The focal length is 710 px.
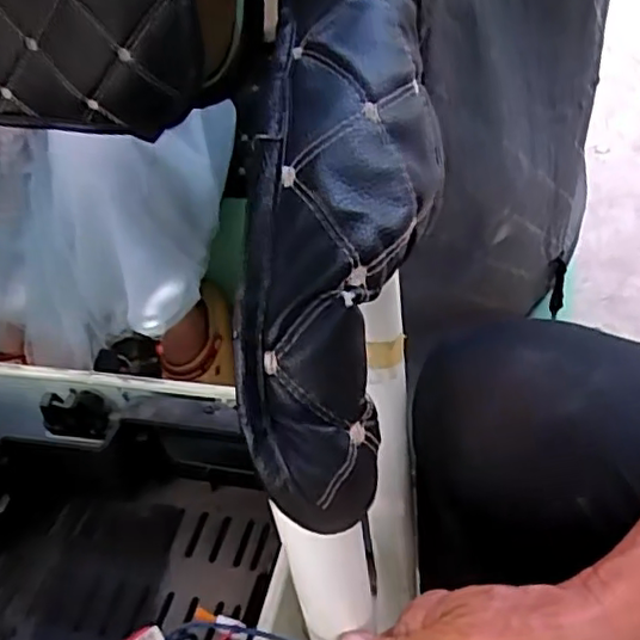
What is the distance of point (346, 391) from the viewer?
233 millimetres

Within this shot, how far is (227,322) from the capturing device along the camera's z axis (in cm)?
86.7

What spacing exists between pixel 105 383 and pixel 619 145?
1414 millimetres

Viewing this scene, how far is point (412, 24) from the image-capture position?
28.9cm

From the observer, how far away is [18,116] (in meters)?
0.42

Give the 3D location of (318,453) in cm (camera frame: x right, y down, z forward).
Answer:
(0.0, 4.3, 23.3)

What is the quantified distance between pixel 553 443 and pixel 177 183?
0.43m

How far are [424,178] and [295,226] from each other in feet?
0.21

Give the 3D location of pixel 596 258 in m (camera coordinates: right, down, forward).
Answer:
(0.540, -0.120, 1.369)

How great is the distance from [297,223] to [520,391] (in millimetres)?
200

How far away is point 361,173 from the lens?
23.8cm

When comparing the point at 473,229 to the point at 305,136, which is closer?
the point at 305,136

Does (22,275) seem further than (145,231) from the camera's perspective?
Yes

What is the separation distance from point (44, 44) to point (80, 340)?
0.43 m

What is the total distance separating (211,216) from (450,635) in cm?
50.8

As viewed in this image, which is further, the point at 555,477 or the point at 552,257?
the point at 552,257

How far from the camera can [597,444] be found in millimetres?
360

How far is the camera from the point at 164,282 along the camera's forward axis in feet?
2.24

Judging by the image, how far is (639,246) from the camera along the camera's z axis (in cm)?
137.3

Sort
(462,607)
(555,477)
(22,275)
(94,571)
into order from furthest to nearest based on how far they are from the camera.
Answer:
1. (22,275)
2. (94,571)
3. (555,477)
4. (462,607)

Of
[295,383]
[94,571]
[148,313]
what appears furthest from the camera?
[148,313]

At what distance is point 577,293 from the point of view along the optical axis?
1.32m

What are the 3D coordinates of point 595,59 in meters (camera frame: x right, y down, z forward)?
(0.252, -0.239, 0.639)
